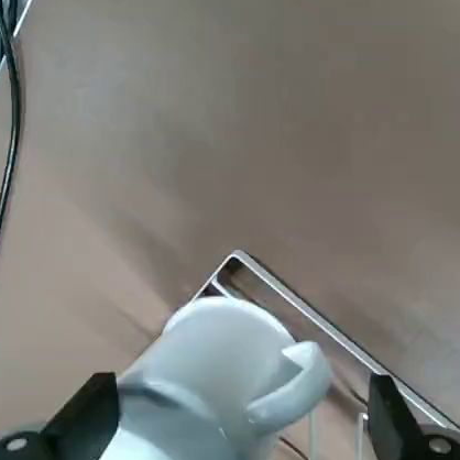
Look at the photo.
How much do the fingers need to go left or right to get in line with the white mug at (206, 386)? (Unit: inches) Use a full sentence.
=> I need to move sideways to line up with the white mug at (206, 386), and the move is 0.5 in left.
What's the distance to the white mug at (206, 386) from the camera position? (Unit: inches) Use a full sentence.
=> Looking through the camera, the white mug at (206, 386) is about 5.8 in away.
